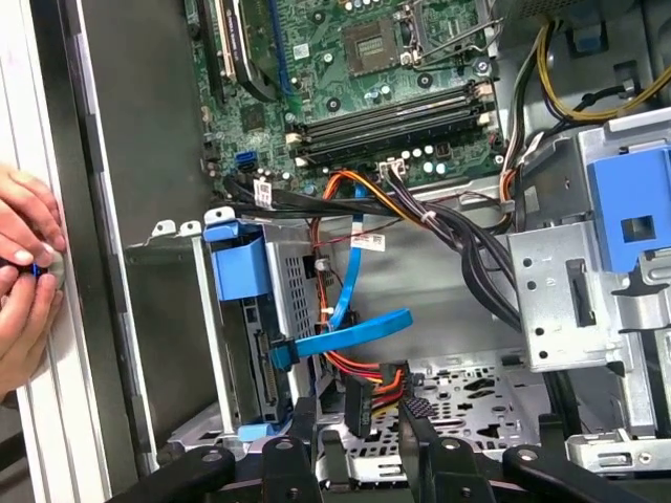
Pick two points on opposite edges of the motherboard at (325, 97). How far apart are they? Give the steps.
Actual size ~ 24.9 cm
Edge pixels: (200, 97), (494, 97)
Size in pixels = 494 - 200 = 294 px
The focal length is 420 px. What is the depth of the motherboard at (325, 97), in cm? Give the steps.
Distance = focal length * actual size / size in pixels = 420 * 24.9 / 294 = 35.6 cm
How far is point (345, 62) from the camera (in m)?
0.341
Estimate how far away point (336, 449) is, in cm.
19.4
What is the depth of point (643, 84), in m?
0.299
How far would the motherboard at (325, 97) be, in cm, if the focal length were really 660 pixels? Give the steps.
Distance = focal length * actual size / size in pixels = 660 * 24.9 / 294 = 55.9 cm
